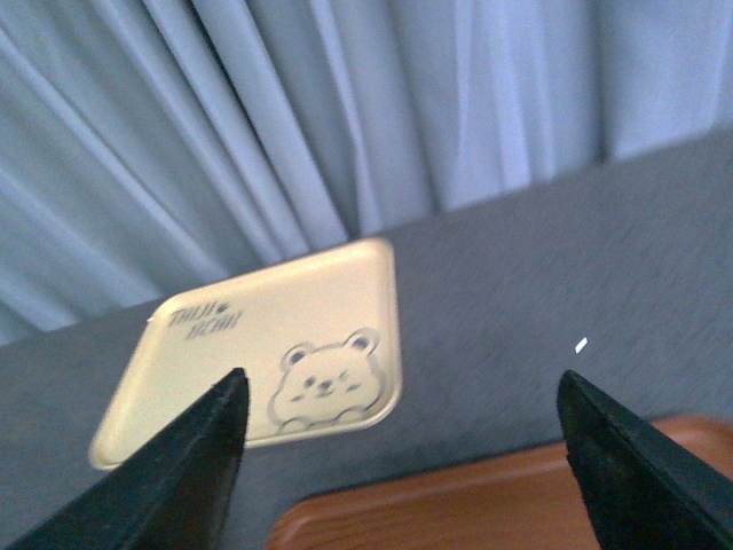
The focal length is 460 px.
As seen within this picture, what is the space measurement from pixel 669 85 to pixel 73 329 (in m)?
0.770

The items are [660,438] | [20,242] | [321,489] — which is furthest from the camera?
[20,242]

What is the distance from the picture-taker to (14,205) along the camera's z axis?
0.509 m

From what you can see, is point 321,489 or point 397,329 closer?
point 321,489

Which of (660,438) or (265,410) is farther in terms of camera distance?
(265,410)

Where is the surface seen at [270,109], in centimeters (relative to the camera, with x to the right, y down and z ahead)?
(-9.2, -16.3, 43.4)

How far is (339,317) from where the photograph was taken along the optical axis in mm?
461

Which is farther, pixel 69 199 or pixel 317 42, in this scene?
pixel 69 199

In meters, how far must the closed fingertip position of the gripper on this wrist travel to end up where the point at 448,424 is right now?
0.257

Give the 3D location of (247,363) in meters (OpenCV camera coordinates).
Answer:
(-0.120, 0.084, 0.461)

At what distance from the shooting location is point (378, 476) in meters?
0.327

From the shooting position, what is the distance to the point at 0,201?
0.506 m

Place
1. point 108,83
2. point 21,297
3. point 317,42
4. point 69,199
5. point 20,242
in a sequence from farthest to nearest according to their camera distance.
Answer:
1. point 21,297
2. point 20,242
3. point 69,199
4. point 108,83
5. point 317,42

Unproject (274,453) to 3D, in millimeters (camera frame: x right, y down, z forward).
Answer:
(-76, 142, 373)

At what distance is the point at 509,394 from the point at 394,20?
0.327m

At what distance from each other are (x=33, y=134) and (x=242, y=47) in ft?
0.854

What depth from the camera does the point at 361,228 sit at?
1.791ft

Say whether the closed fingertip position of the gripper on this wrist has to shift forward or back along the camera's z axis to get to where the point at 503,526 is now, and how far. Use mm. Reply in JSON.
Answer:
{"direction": "forward", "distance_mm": 173}

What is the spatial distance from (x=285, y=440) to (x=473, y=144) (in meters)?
0.331

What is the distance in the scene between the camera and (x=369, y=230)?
54.5 centimetres

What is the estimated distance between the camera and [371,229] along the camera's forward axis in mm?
544

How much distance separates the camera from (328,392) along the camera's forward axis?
0.398 m

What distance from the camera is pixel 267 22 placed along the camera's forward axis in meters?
0.396

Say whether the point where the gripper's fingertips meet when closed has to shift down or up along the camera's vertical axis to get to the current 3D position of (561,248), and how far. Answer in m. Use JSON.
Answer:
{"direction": "up", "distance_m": 0.053}

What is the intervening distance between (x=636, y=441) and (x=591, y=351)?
293 millimetres

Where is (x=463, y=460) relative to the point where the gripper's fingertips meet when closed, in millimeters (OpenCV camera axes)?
(59, 102, 214)

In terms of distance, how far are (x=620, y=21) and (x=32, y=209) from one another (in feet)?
2.039
